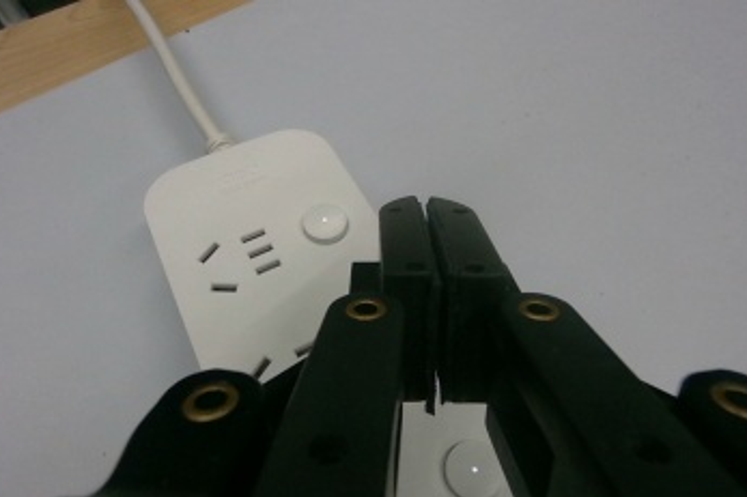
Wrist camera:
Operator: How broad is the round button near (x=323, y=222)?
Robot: Somewhere near 1.4 cm.
